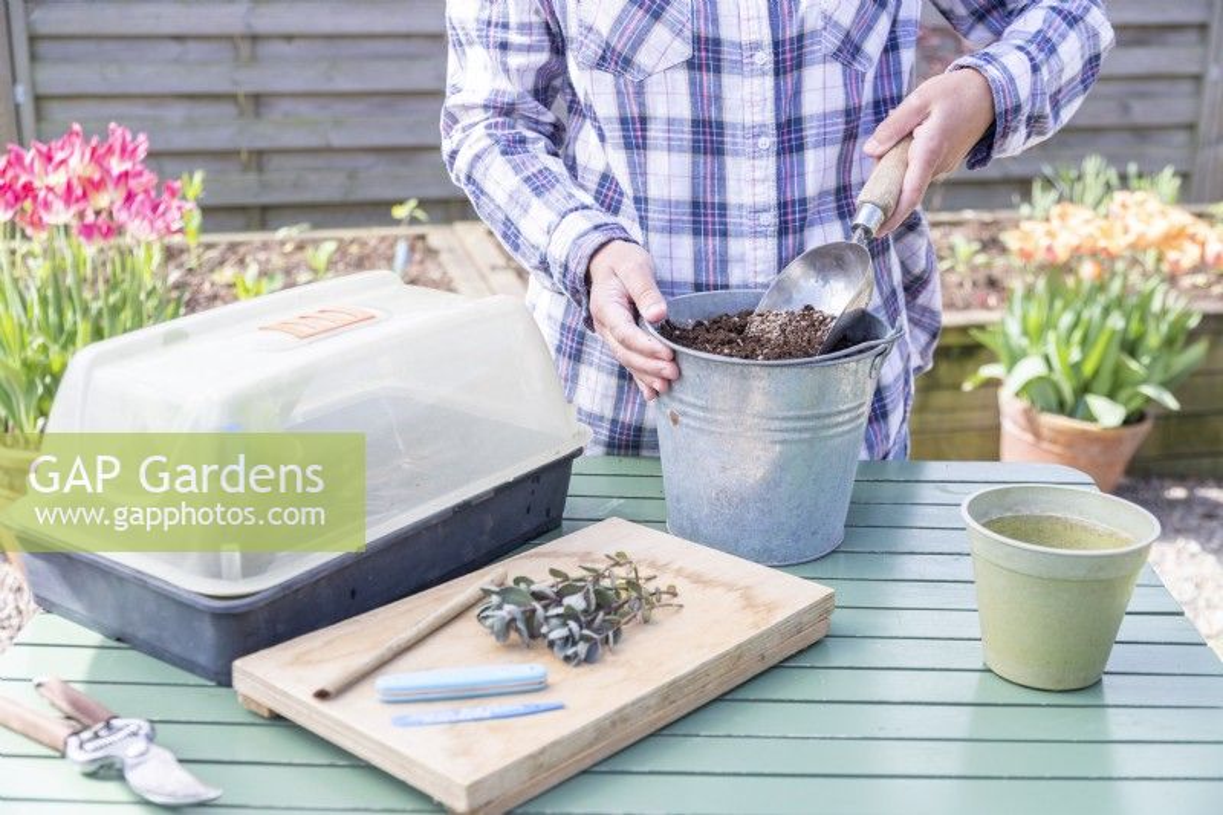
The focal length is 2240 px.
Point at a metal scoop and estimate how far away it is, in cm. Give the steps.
Position in the image: (843, 259)
Opposite edges: (818, 352), (911, 138)
Apparent size = √((911 − 818)² + (352 − 138)²) = 233 px
Physical size ≈ 18.0 cm
Distance = focal length × physical size / apparent size = 2240 × 18.0 / 233 = 173.0 cm
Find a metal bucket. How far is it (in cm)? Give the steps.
Position in the image: (763, 438)
Opposite edges: (742, 554), (760, 291)
Apparent size = √((760 − 742)² + (554 − 291)²) = 264 px
Physical size ≈ 19.6 cm
Distance = focal length × physical size / apparent size = 2240 × 19.6 / 264 = 166.3 cm
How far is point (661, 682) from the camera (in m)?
1.47
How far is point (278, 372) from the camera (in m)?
1.55
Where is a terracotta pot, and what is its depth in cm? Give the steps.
Position in the image: (1067, 441)
Opposite edges: (1002, 427), (1133, 456)
Apparent size = √((1133 − 1002)² + (456 − 427)²) = 134 px
Physical size ≈ 20.1 cm
Distance = focal length × physical size / apparent size = 2240 × 20.1 / 134 = 336.0 cm
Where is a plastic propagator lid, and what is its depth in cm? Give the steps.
Position in the image: (337, 378)
Opposite edges: (52, 410), (561, 392)
Apparent size = √((561 − 52)² + (410 − 392)²) = 509 px
Physical size ≈ 37.0 cm
Distance = focal length × physical size / apparent size = 2240 × 37.0 / 509 = 162.8 cm
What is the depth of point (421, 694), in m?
1.44
